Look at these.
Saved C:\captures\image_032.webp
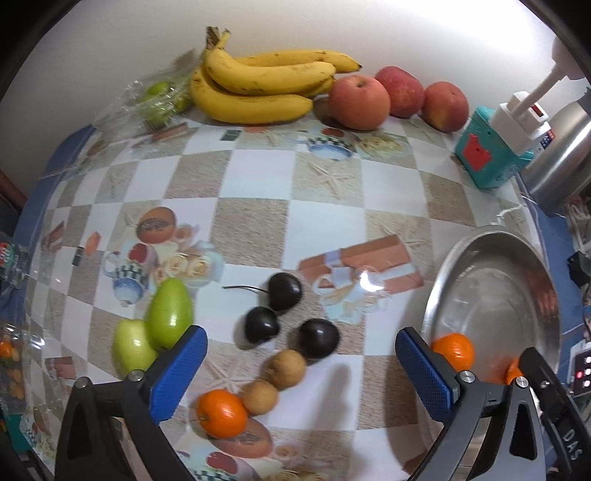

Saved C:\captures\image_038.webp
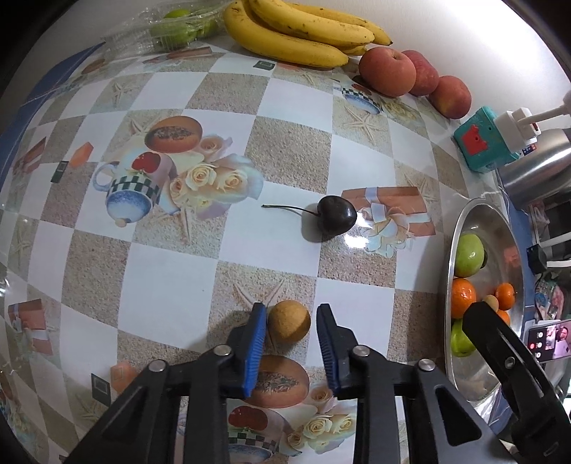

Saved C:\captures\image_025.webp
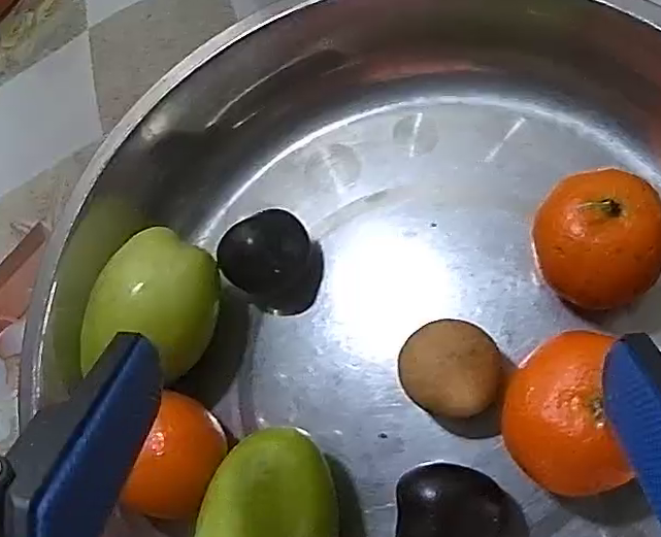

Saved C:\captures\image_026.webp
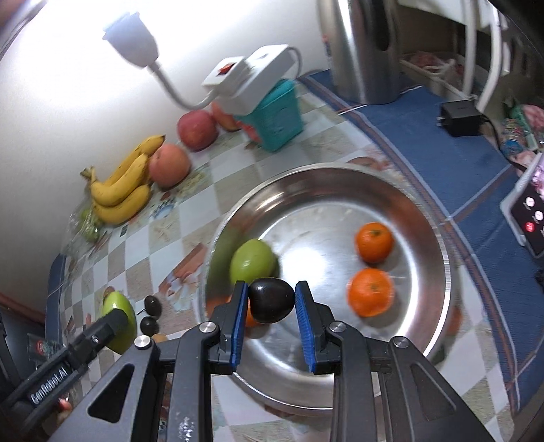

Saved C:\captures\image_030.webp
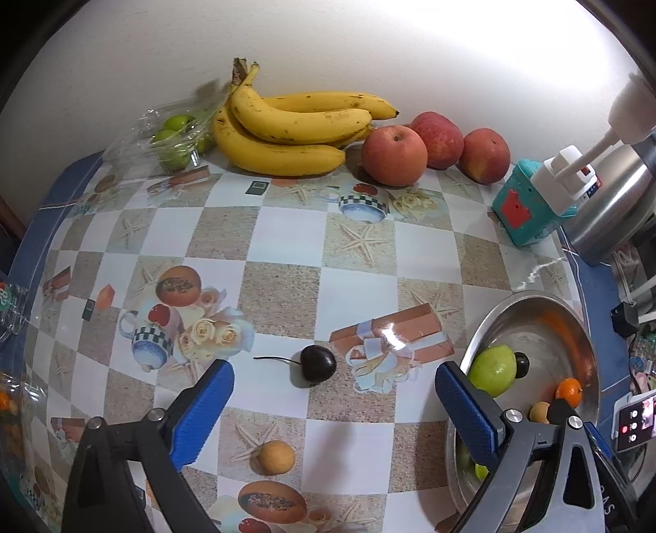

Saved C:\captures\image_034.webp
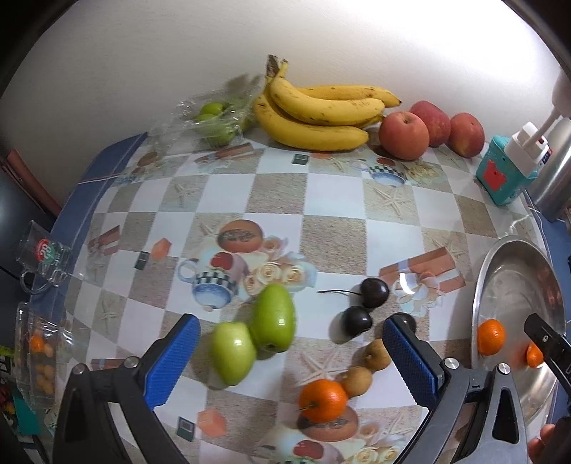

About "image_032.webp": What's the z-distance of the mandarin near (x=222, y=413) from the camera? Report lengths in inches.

Roughly 4.4 inches

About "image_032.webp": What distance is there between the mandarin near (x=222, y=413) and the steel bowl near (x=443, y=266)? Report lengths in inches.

Roughly 7.2 inches

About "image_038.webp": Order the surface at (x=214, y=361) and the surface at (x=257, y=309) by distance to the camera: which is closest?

The surface at (x=214, y=361)

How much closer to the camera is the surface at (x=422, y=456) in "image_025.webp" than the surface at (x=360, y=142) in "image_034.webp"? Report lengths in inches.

3.5 inches

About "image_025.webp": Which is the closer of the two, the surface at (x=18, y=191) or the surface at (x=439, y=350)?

The surface at (x=439, y=350)

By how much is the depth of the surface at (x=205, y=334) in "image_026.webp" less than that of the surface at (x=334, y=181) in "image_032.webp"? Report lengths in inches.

5.2 inches

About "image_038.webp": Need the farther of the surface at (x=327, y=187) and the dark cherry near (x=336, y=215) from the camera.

The surface at (x=327, y=187)

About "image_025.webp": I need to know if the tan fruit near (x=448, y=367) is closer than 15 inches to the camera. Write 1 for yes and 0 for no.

1

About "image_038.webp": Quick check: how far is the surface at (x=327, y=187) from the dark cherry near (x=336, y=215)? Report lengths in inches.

Roughly 1.3 inches

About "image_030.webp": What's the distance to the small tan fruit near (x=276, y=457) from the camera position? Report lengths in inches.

Roughly 5.4 inches

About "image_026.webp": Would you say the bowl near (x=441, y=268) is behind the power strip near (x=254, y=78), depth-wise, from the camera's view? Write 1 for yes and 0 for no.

0

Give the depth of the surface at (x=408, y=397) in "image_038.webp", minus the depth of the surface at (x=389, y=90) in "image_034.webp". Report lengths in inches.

-8.5 inches

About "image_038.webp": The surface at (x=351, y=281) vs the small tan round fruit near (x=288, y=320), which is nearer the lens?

The small tan round fruit near (x=288, y=320)

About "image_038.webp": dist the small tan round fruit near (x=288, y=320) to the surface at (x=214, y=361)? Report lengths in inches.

Roughly 2.2 inches

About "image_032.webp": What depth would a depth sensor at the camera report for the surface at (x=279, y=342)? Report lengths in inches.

Roughly 6.2 inches

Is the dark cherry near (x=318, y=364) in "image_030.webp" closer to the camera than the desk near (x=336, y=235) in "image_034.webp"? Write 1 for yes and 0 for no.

1

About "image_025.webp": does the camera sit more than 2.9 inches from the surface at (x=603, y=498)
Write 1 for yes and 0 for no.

1

